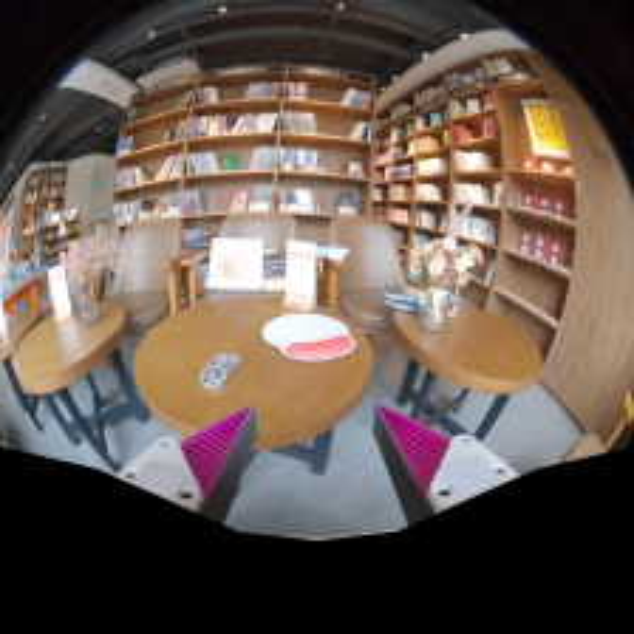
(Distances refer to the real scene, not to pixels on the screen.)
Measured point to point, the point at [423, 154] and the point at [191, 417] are 3.54 metres apart.
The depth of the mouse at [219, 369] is 0.46 metres.
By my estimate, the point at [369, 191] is 2.13 metres from the camera.
